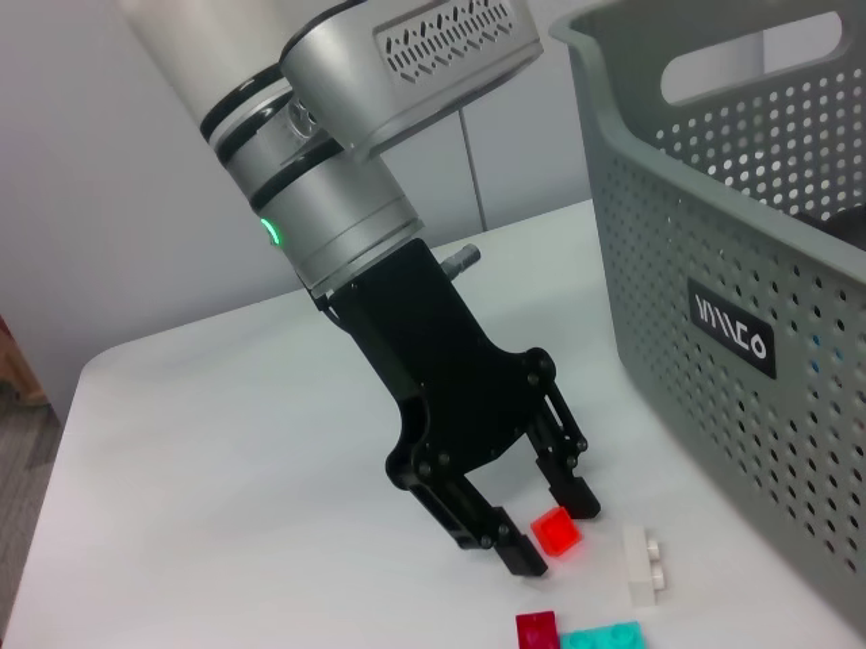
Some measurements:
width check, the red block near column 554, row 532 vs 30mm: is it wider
No
